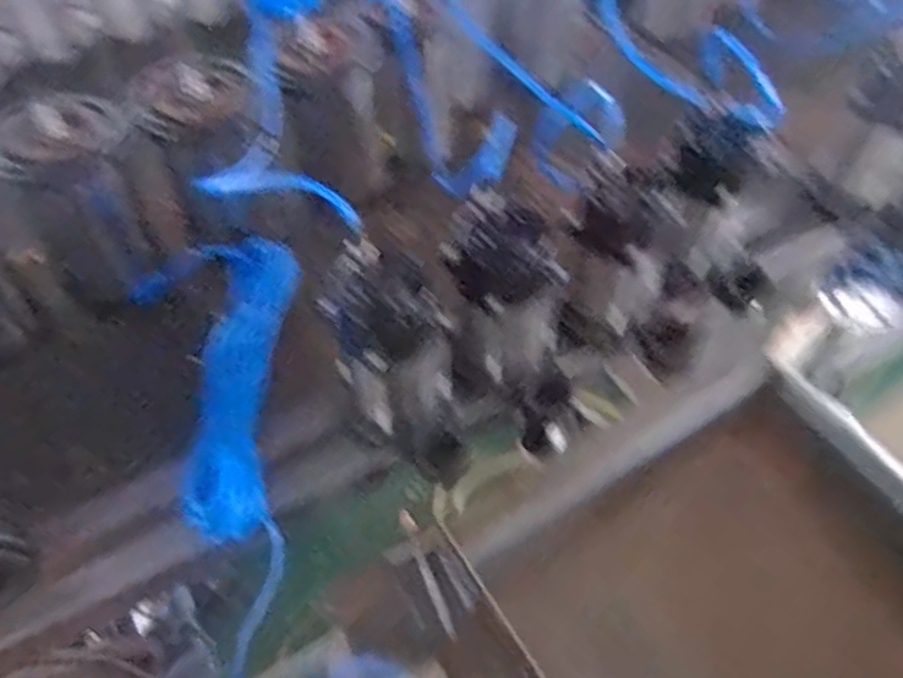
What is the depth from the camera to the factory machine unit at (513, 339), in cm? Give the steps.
Edge pixels: (498, 194), (523, 445)
True span across the line of sight ≈ 25.3 cm
Span in the image = √((523 − 498)² + (445 − 194)²) = 252 px
Focal length ≈ 760 px
Depth = focal length × true span / span in the image = 760 × 25.3 / 252 = 76.3 cm
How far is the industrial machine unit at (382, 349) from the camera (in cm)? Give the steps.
Edge pixels: (365, 239), (447, 488)
True span across the line of sight ≈ 24.9 cm
Span in the image = √((447 − 365)² + (488 − 239)²) = 262 px
Depth = focal length × true span / span in the image = 760 × 24.9 / 262 = 72.2 cm
